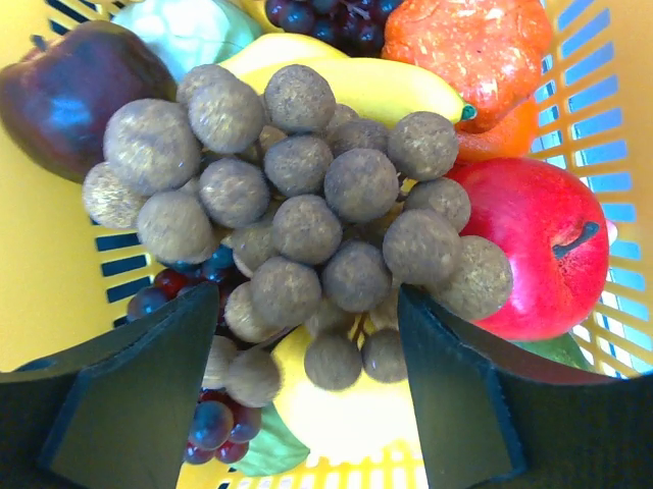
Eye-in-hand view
[request] Is the gripper more to the left than the yellow basket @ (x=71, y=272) is?
[reply] No.
[request] Tell me how much farther the gripper must advance to line up with the yellow basket. Reply in plain English.
[reply] 3.8 centimetres along the approach axis.
